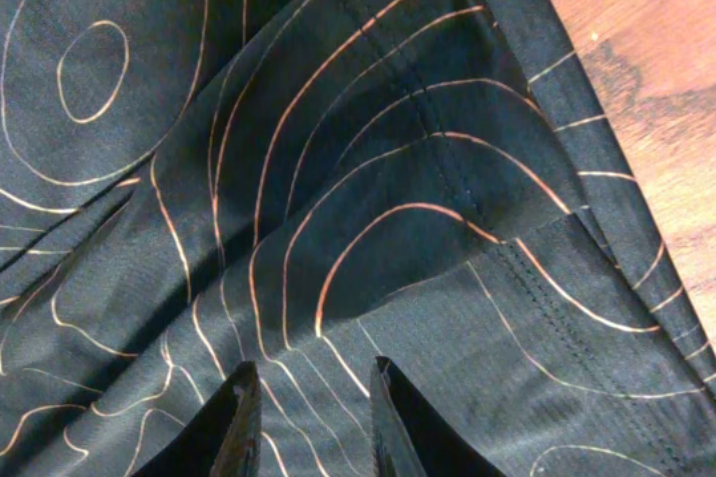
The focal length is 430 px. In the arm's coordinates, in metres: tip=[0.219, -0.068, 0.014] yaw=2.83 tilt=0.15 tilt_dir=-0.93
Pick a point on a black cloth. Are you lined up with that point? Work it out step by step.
Black cloth: pixel (306, 185)
Spot straight below the gripper: (325, 325)
Gap right in the picture ≈ -0.005 m
Gap up in the picture ≈ 0.041 m
Picture right, in the arm's axes = (cos(yaw), sin(yaw)) = (cos(2.83), sin(2.83)) = (-0.952, 0.307)
Picture up, in the arm's axes = (-sin(yaw), cos(yaw)) = (-0.307, -0.952)
Move = gap right × picture right + gap up × picture up = -0.005 × (-0.952, 0.307) + 0.041 × (-0.307, -0.952) = (-0.008, -0.041) m
Goal = tip + move = (0.219, -0.068) + (-0.008, -0.041) = (0.211, -0.109) m
Distance to move = √((-0.008)² + (-0.041)²) = 0.042 m
Lined up (within 0.02 m)? 0.042 ≥ 0.02, so no
